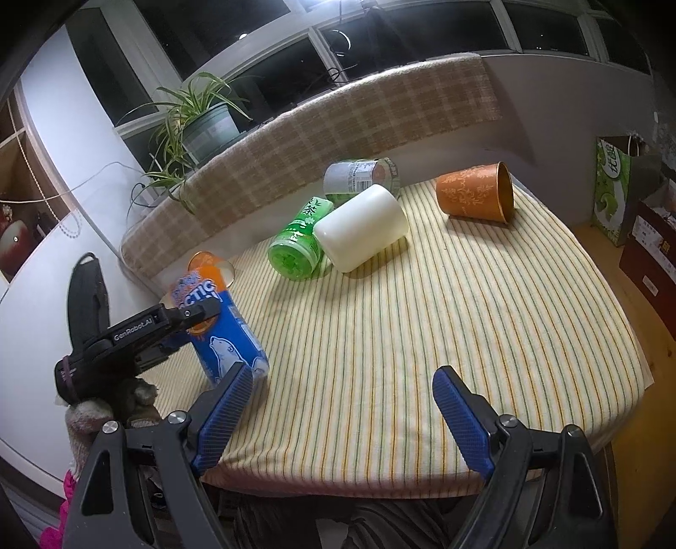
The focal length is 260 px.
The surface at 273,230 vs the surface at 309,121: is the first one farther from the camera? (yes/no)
Yes.
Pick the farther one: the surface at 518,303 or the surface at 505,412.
The surface at 518,303.
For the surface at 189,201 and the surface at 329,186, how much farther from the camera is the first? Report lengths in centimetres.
5.9 centimeters.
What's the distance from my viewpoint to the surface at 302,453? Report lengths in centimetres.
19.8 centimeters.
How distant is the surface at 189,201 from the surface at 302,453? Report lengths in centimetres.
49.5 centimeters.
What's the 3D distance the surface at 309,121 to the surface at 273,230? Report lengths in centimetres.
23.5 centimeters.
